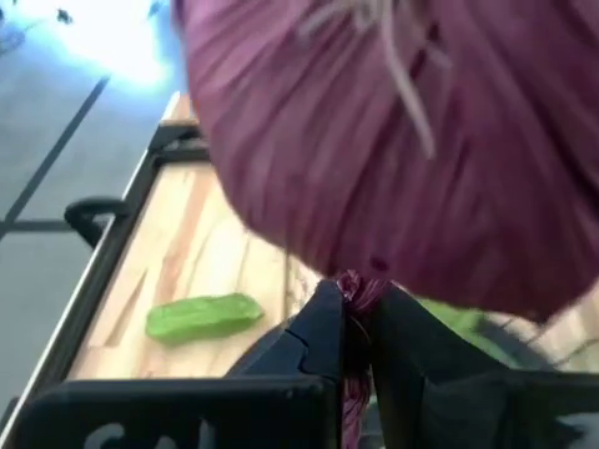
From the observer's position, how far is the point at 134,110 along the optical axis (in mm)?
2371

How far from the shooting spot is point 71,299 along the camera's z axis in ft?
1.655

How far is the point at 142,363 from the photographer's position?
44.5 cm

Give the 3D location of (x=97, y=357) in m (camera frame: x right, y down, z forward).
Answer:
(-0.227, 0.150, 0.460)

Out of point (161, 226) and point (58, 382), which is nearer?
point (58, 382)

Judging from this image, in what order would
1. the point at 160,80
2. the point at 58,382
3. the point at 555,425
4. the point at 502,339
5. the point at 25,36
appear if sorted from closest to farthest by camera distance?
1. the point at 555,425
2. the point at 502,339
3. the point at 58,382
4. the point at 160,80
5. the point at 25,36

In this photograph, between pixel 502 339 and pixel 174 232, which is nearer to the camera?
pixel 502 339

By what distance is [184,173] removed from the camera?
62.7 cm

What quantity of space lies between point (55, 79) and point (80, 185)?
4.077 ft

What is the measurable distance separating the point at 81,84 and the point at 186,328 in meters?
2.789

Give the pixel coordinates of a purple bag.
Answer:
[434, 137]

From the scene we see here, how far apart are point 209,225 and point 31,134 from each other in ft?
7.892

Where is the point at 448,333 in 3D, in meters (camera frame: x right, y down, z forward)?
(0.027, 0.020, 0.072)

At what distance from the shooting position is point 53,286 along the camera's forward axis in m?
1.632

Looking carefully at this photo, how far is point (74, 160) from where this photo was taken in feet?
7.071

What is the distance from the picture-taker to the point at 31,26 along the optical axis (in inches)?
134.69

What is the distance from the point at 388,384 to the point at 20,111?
3.161 meters

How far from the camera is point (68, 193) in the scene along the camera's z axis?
1.989 metres
